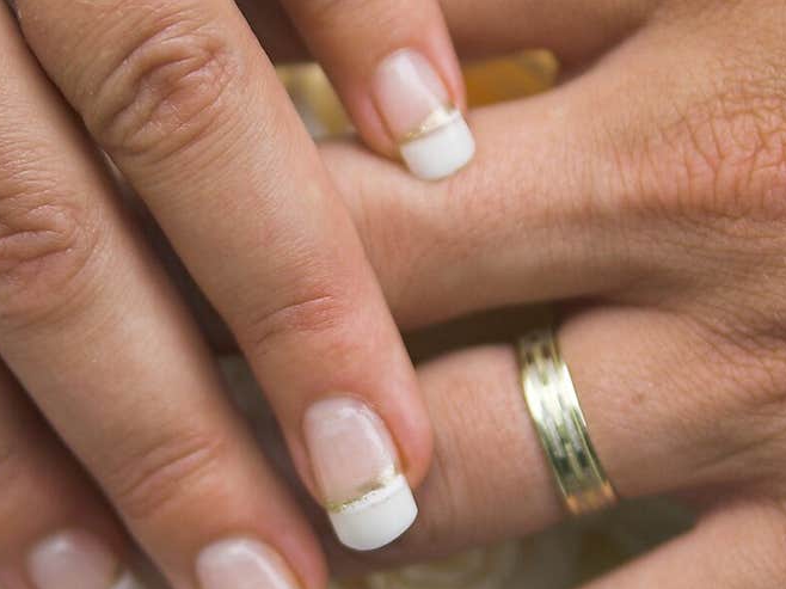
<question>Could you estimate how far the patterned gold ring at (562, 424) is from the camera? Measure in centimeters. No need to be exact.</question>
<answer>25 cm.</answer>
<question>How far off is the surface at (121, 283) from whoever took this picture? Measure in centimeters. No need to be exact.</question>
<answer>24 cm.</answer>
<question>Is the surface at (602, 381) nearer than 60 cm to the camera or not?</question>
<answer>Yes.</answer>
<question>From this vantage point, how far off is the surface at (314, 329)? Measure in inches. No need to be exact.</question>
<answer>10 in.</answer>
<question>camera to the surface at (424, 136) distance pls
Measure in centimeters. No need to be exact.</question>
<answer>25 cm.</answer>
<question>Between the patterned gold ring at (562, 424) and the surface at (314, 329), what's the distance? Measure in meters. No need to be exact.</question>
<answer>0.03 m.</answer>
